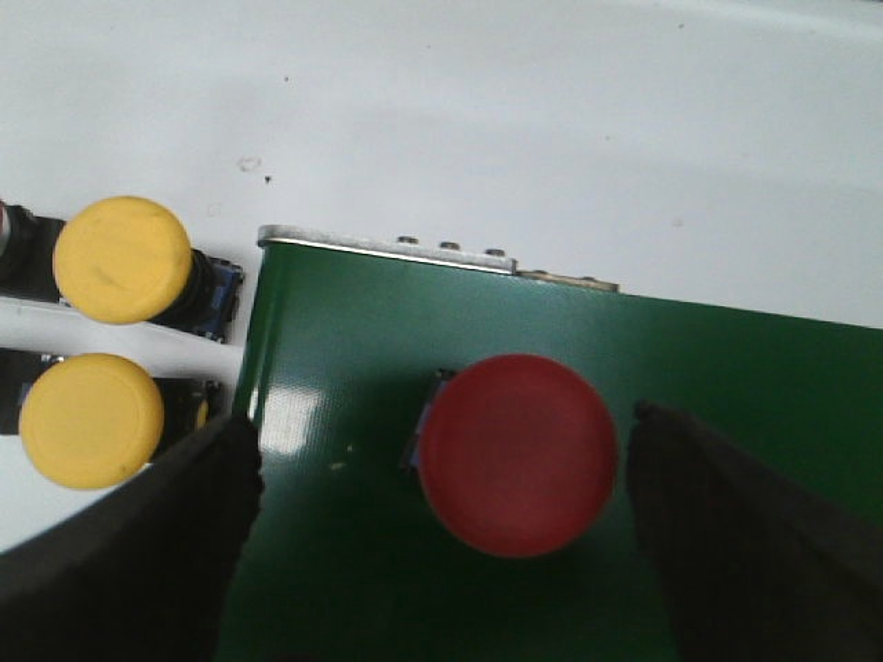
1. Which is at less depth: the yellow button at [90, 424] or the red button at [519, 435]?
red button
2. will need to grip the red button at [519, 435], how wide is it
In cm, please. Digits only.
3.7
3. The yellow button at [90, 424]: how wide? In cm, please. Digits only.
3.8
